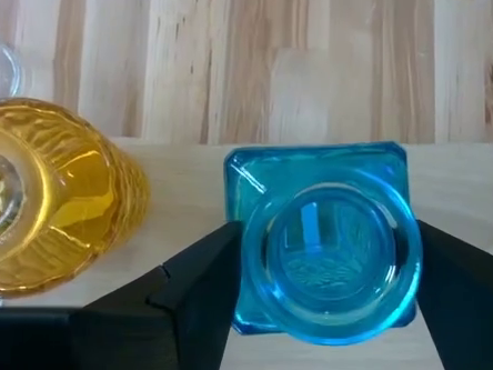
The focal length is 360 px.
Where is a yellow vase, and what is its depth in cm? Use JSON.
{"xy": [43, 189], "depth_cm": 11.4}
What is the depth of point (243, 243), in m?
0.09
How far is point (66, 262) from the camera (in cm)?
12.7
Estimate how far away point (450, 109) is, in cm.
29.1
